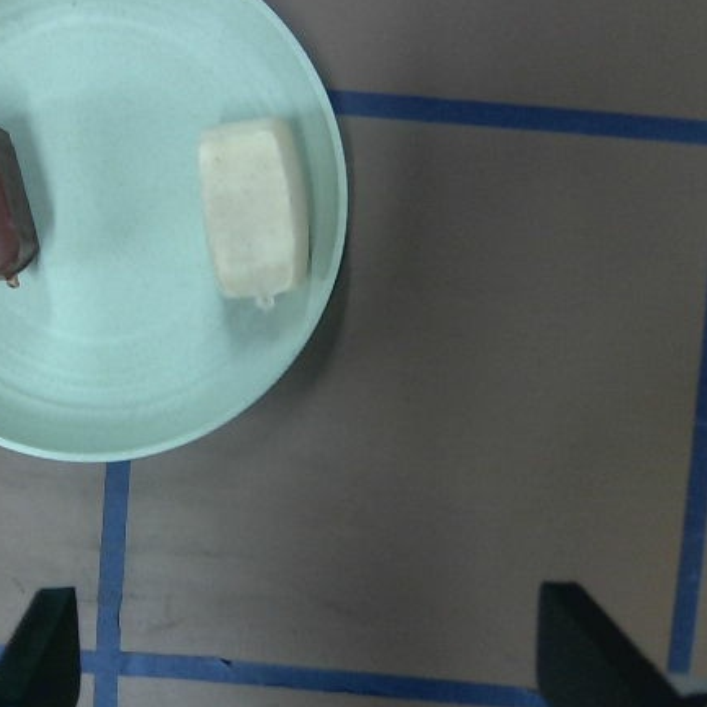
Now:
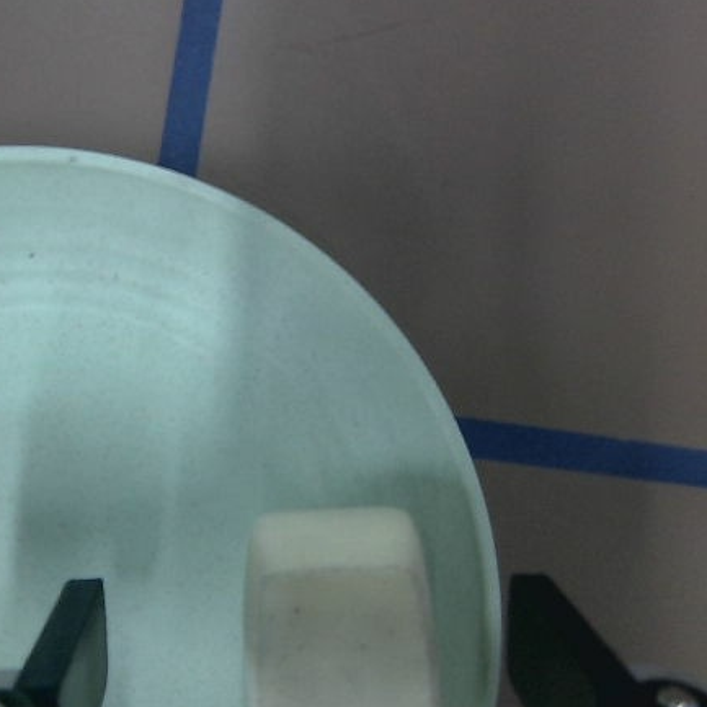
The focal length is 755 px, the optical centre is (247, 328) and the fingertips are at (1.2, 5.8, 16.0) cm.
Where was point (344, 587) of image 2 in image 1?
[240, 145]
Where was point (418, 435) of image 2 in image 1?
[301, 89]
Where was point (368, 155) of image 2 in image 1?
out of view
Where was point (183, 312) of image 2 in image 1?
[165, 32]
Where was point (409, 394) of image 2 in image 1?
[292, 63]
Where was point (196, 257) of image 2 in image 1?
out of view
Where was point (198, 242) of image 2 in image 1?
out of view
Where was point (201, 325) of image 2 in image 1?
[176, 39]
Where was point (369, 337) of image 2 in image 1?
[269, 31]
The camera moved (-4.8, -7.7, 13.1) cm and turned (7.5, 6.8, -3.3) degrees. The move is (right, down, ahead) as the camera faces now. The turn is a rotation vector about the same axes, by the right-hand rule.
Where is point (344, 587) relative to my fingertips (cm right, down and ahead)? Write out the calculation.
In image 1: (240, 145)
Lens distortion: small
Without the rotation = (240, 145) rotated by (-7.5, -6.8, 3.3) degrees = (159, 243)
Shift in y = 243 - 587 = -344 px
Pixels from centre = 243 - 328 = -85 px
Depth = (focal length · move down - pixels from centre · move ahead) / shift = (755 · (-7.7) - (-85) · 13.1) / (-344) = (-5813.5 - (-1113.5)) / (-344) = -4700 / (-344) = 13.7 cm
Right of the camera = (x - centre x) · depth / focal length = (344 - 247) · 13.7 / 755 = 1.8 cm
Down from the camera = (y - centre y) · depth / focal length = (587 - 328) · 13.7 / 755 = 4.7 cm
Offset = (right, down, depth) - fingertips = (1.8, 4.7, 13.7) - (1.2, 5.8, 16.0) = (0.6, -1.1, -2.3) cm
Between the fingers? maybe
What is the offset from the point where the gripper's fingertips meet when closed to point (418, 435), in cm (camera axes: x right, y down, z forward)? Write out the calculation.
In image 1: (301, 89)
Lens distortion: small
Without the rotation = (301, 89) rotated by (-7.5, -6.8, 3.3) degrees = (221, 195)
Shift in y = 195 - 435 = -240 px
Pixels from centre = 195 - 328 = -133 px
Depth = (focal length · move down - pixels from centre · move ahead) / shift = (755 · (-7.7) - (-133) · 13.1) / (-240) = (-5813.5 - (-1742.3)) / (-240) = -4071.2 / (-240) = 17.0 cm
Right of the camera = (x - centre x) · depth / focal length = (418 - 247) · 17.0 / 755 = 3.9 cm
Down from the camera = (y - centre y) · depth / focal length = (435 - 328) · 17.0 / 755 = 2.4 cm
Offset = (right, down, depth) - fingertips = (3.9, 2.4, 17.0) - (1.2, 5.8, 16.0) = (2.7, -3.4, 1.0) cm
Between the fingers? no
